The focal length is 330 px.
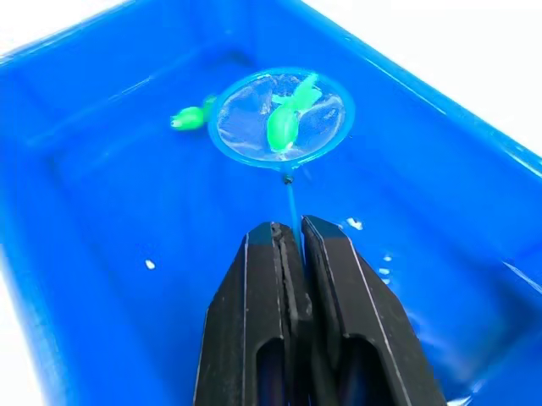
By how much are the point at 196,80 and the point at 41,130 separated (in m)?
0.108

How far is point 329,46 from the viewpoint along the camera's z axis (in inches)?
6.83

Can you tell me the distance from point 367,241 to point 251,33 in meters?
0.164

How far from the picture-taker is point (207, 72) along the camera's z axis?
0.244 meters

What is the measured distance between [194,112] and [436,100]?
142 mm

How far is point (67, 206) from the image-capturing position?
0.197 m

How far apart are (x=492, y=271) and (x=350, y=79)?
0.380 ft

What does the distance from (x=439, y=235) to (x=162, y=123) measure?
18.4cm

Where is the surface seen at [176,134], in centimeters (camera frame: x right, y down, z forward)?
(-6.3, -4.3, 22.0)

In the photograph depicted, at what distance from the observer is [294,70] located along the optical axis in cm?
17.3

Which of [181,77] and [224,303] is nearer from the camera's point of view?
[224,303]

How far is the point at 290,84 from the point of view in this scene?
0.569 ft

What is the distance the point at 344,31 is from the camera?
0.169 meters

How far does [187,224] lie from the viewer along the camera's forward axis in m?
0.183

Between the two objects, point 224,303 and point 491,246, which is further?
point 491,246

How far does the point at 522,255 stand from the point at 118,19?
0.831 ft

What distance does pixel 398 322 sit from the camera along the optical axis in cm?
5.9

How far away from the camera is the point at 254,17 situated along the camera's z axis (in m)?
0.218

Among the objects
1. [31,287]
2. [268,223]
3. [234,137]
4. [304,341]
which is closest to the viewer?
[304,341]

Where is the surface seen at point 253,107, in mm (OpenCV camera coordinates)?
(-9, -49, 175)

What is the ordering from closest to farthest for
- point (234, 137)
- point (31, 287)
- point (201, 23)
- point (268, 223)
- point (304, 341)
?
1. point (304, 341)
2. point (268, 223)
3. point (31, 287)
4. point (234, 137)
5. point (201, 23)

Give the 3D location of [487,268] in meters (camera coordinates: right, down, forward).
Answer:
(0.101, 0.032, 0.153)

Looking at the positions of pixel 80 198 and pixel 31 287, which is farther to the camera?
pixel 80 198
